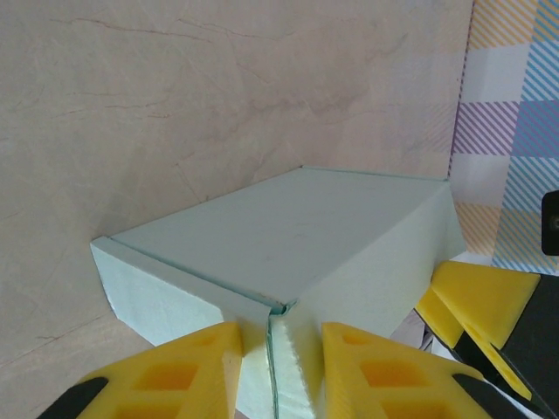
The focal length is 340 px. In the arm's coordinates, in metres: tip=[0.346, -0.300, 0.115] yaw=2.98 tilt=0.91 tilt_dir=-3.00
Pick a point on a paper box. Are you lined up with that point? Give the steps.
Paper box: at (307, 248)
Spot straight below the gripper: (277, 340)
Gap right in the picture ≈ 0.030 m
Gap up in the picture ≈ 0.017 m
Picture right, in the arm's axes = (cos(yaw), sin(yaw)) = (cos(2.98), sin(2.98)) = (-0.987, 0.161)
Picture up, in the arm's axes = (-sin(yaw), cos(yaw)) = (-0.161, -0.987)
Move = gap right * picture right + gap up * picture up = 0.030 * (-0.987, 0.161) + 0.017 * (-0.161, -0.987) = (-0.032, -0.012) m
Goal = tip + move = (0.346, -0.300) + (-0.032, -0.012) = (0.314, -0.312) m
Length of the move = sqrt((-0.032)^2 + (-0.012)^2) = 0.034 m
Lined up (within 0.02 m)? 0.034 >= 0.02, so no
